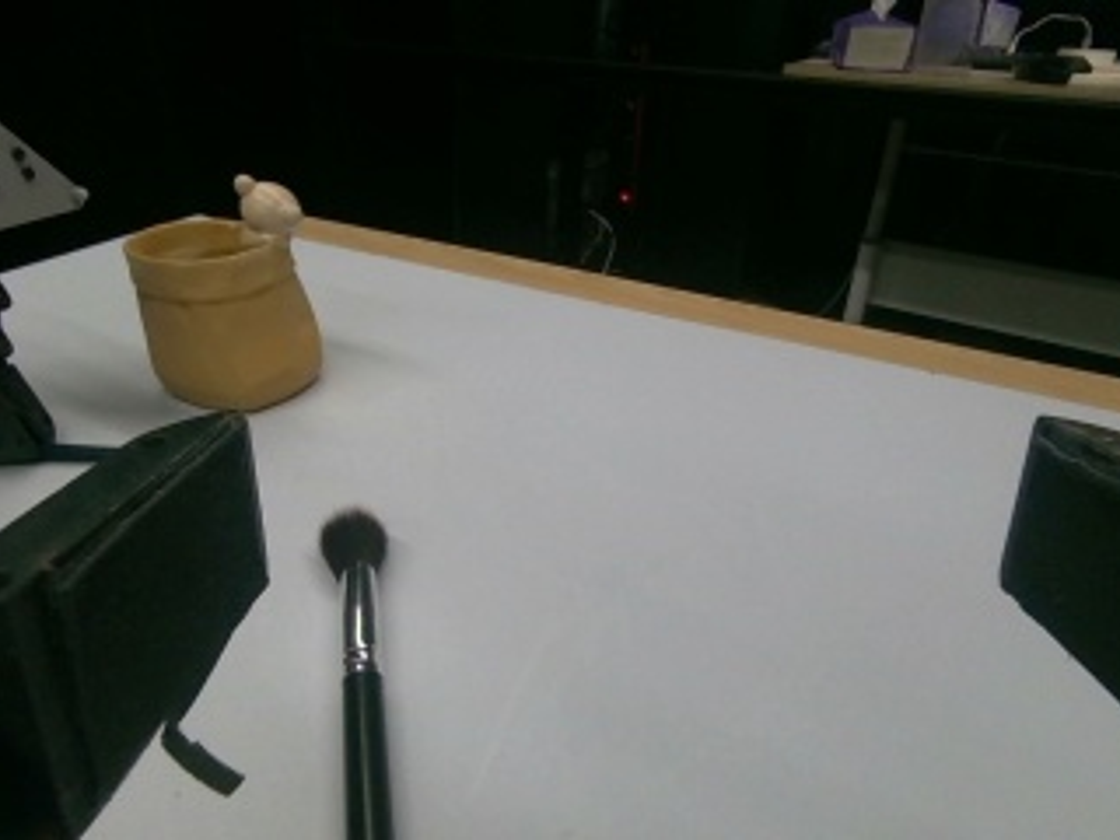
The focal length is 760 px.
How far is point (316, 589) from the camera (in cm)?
27.0
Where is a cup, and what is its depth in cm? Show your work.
Pixel: (232, 334)
Opposite edges: (144, 333), (304, 294)
Size in the image = √((304 − 144)² + (333 − 294)²) = 165 px
Physical size ≈ 7.6 cm
Distance from the camera = focal length × physical size / size in the image = 760 × 7.6 / 165 = 35.0 cm
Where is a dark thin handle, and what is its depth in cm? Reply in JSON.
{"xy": [365, 768], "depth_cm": 19.7}
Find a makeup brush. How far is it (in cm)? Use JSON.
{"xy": [351, 540], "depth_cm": 26.8}
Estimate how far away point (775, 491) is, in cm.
32.1
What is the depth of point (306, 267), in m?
0.558
